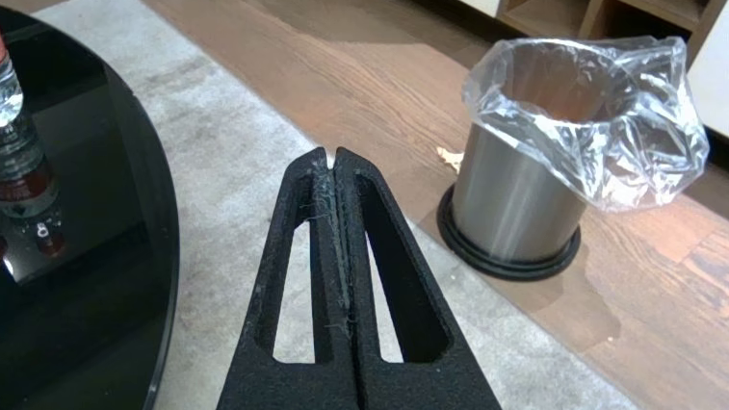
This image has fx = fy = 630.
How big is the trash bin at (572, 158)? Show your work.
Real size ≈ 34.0 cm
Edge pixels: (570, 40), (575, 253)
Apparent size = √((575 − 570)² + (253 − 40)²) = 213 px
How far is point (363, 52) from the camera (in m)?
1.445
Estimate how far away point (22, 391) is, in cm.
40.2
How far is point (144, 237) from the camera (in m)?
0.480
